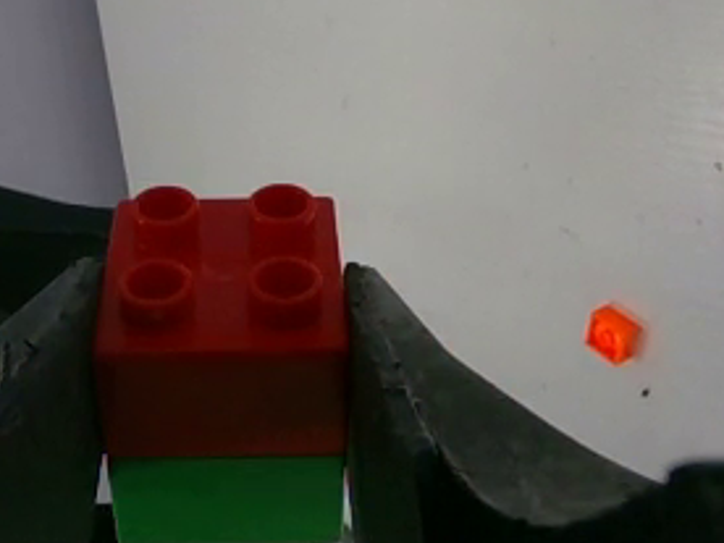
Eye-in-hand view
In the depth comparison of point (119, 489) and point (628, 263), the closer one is point (119, 489).
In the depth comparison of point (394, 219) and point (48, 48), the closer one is point (394, 219).
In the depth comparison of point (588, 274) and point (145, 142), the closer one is point (588, 274).
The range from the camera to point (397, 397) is 0.10 m.
